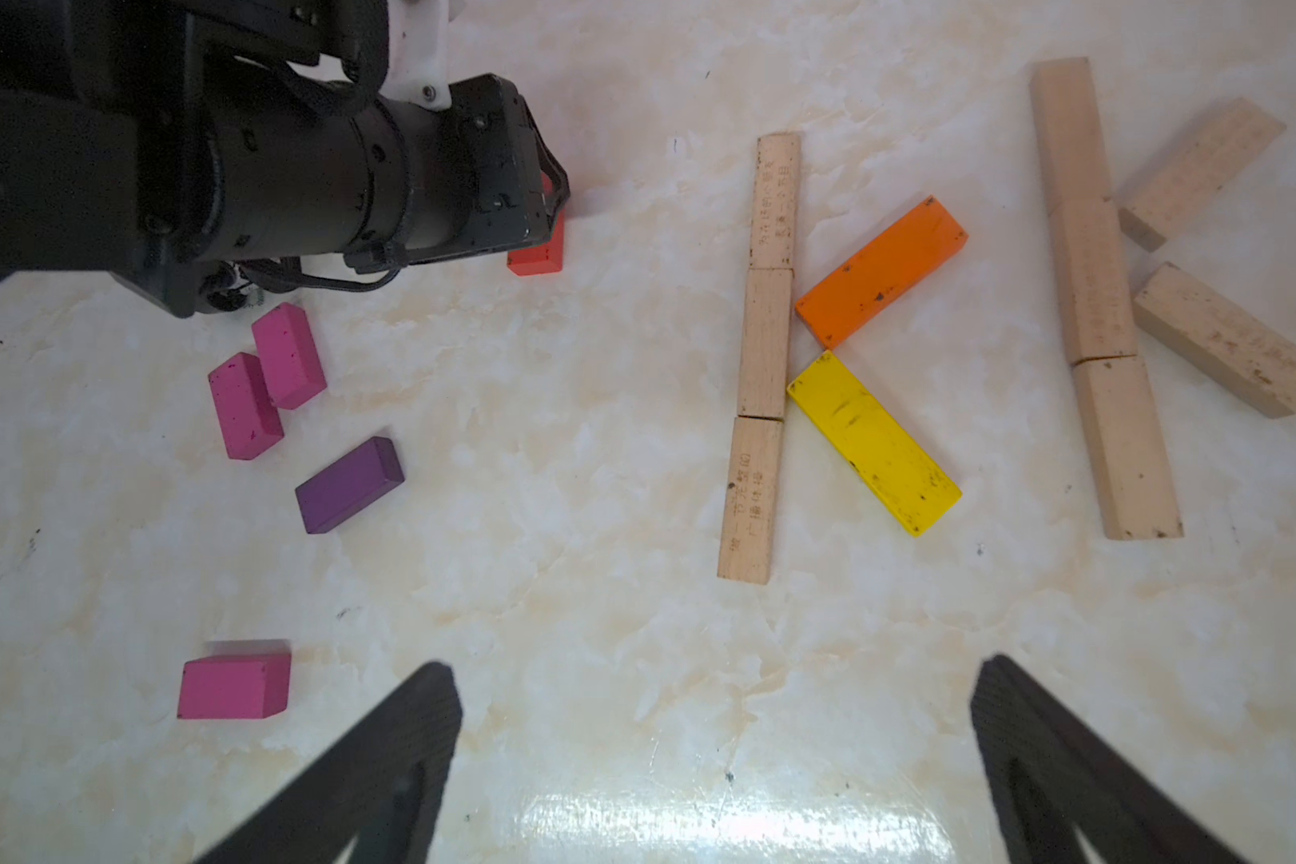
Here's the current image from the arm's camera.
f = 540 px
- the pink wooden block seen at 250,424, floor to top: 1.6 centimeters.
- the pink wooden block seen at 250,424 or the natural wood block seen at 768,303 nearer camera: The natural wood block.
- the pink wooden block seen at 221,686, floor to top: 1.6 centimeters.
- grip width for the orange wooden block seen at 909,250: 3.1 centimeters.
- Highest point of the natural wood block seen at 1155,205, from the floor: 1.5 centimeters.
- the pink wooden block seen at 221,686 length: 6.2 centimeters.
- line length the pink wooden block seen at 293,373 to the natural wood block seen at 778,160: 32.6 centimeters.
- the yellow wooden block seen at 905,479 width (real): 2.9 centimeters.
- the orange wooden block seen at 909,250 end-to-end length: 9.1 centimeters.
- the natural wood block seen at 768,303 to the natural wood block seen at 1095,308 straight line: 15.5 centimeters.
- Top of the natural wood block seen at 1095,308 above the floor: 1.5 centimeters.
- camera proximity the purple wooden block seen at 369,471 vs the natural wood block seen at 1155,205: The natural wood block.
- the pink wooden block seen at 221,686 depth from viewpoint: 30.6 centimeters.
